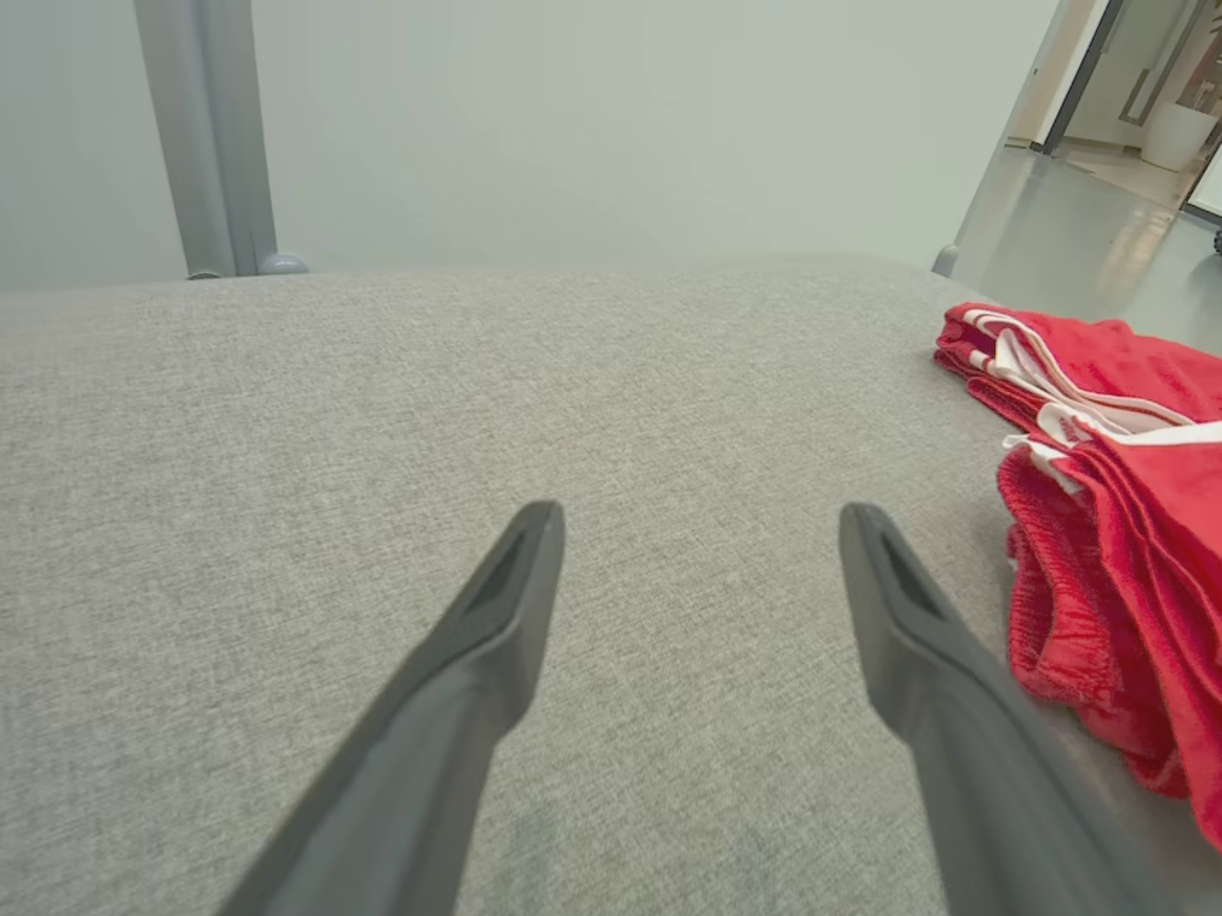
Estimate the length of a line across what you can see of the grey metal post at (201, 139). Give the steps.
Real size ≈ 6.7 cm
Edge pixels: (163, 148), (262, 127)
Size in the image = √((262 - 163)² + (148 - 127)²) = 101 px
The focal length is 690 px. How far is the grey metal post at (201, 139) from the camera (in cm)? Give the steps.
Distance = focal length × real size / size in the image = 690 × 6.7 / 101 = 45.8 cm
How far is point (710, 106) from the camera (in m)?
0.680
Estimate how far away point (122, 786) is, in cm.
12.7
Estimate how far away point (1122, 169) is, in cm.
363.8
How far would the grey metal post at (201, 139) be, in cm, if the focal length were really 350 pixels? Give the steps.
Distance = focal length × real size / size in the image = 350 × 6.7 / 101 = 23.2 cm
